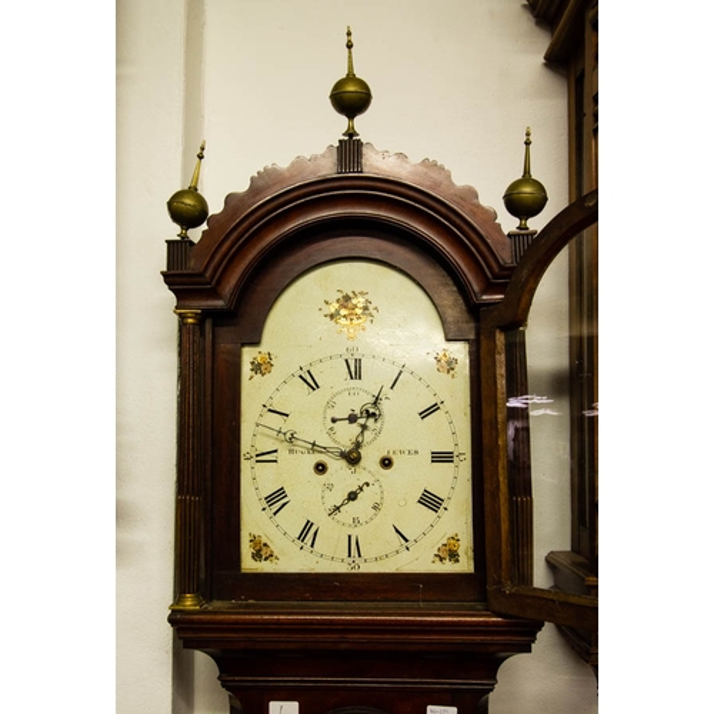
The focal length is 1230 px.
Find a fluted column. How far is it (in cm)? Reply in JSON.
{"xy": [189, 464], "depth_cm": 159.6}
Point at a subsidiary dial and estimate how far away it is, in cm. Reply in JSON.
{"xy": [353, 417], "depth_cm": 161.1}
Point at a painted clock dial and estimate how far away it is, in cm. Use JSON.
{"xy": [354, 431], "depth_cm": 160.9}
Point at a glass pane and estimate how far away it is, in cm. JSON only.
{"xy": [559, 411], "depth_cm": 145.3}
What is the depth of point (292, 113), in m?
1.950
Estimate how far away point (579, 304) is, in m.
1.413
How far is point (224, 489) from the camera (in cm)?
161.7
